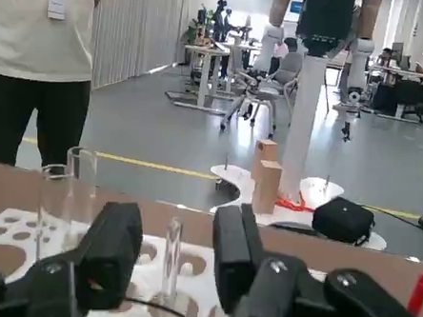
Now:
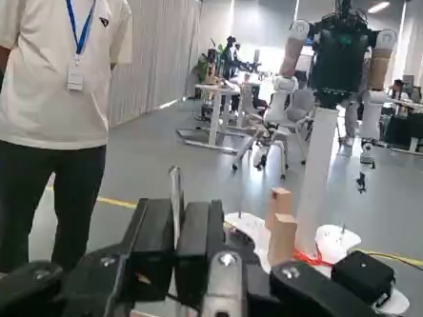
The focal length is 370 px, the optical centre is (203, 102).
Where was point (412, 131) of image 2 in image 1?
[398, 98]
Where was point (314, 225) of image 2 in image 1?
[299, 174]
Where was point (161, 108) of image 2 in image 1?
[151, 72]
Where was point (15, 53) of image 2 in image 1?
out of view
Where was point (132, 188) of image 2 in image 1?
[122, 144]
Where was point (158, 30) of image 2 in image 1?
out of view
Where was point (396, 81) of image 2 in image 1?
[386, 49]
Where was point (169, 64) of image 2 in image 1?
[158, 28]
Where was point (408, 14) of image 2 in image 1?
out of view
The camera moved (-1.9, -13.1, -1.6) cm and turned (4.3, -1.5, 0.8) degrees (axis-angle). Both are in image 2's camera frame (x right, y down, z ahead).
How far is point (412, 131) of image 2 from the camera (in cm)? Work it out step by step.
Same point in image 1: (398, 98)
Lens distortion: small
Without the rotation = (398, 98) rotated by (-4.3, 1.5, -0.8) degrees = (411, 123)
Shift in y = 123 - 131 = -8 px, too small to triangulate
Depth ≈ 603.5 cm
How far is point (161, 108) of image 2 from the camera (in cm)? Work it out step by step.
Same point in image 1: (151, 72)
Lens distortion: small
Without the rotation = (151, 72) rotated by (-4.3, 1.5, -0.8) degrees = (161, 101)
Shift in y = 101 - 108 = -7 px, too small to triangulate
Depth ≈ 704.8 cm
